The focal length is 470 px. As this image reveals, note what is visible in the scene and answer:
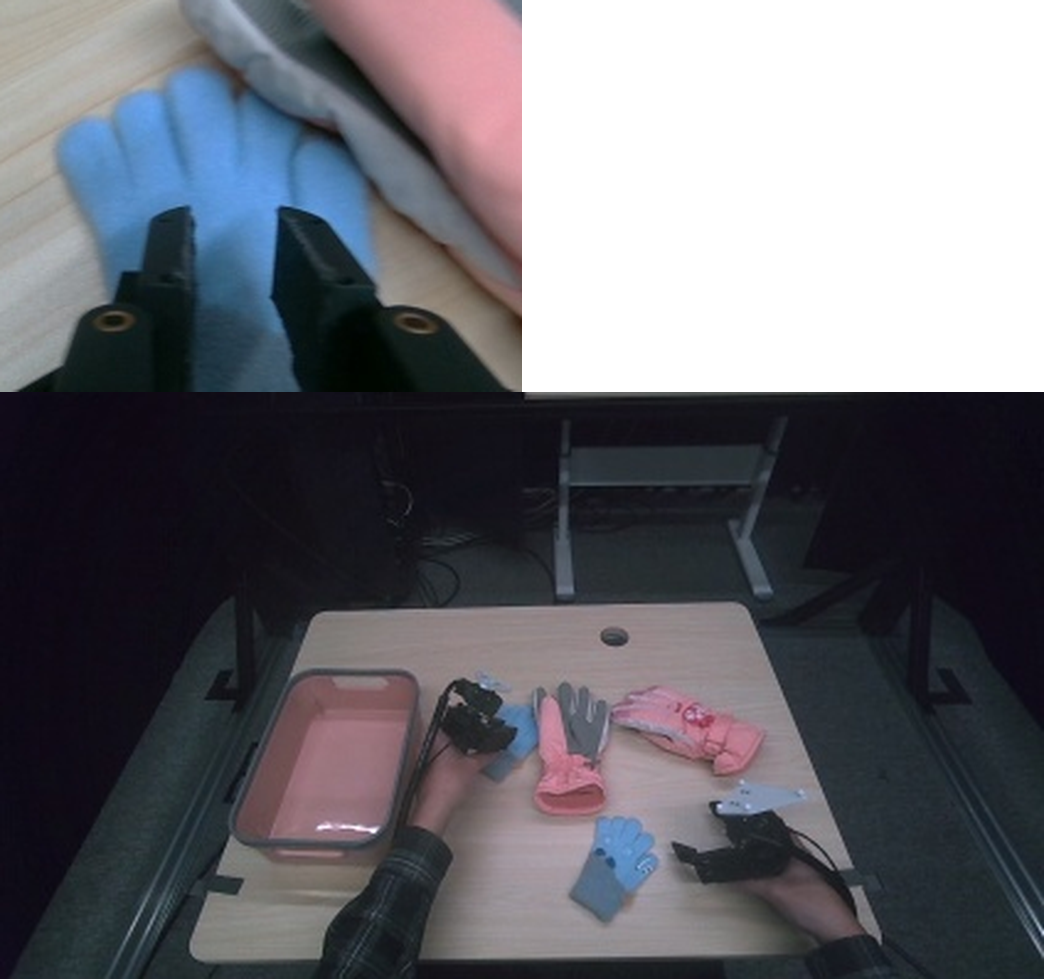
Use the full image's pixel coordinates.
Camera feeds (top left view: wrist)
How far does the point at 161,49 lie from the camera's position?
161 mm

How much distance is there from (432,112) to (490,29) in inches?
0.89

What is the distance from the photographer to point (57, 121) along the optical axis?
5.66 inches

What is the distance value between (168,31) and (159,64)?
0.047 feet

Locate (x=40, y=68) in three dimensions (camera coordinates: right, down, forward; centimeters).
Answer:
(-7.4, -4.3, 15.1)

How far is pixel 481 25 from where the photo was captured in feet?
0.365

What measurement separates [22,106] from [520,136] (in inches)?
5.36

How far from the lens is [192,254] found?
0.305ft

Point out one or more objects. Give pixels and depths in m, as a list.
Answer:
- plain blue glove [212,175]: 0.126 m

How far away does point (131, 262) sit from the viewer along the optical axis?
108 millimetres

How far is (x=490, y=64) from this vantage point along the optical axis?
0.356ft

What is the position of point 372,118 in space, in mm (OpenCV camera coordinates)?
(27, -19, 122)

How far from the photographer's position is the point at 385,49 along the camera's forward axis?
0.110 metres

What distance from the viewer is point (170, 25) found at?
0.165m

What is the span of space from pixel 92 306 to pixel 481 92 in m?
0.105

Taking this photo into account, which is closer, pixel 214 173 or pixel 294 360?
pixel 294 360

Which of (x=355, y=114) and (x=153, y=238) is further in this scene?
(x=355, y=114)

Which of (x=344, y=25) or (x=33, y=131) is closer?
(x=344, y=25)
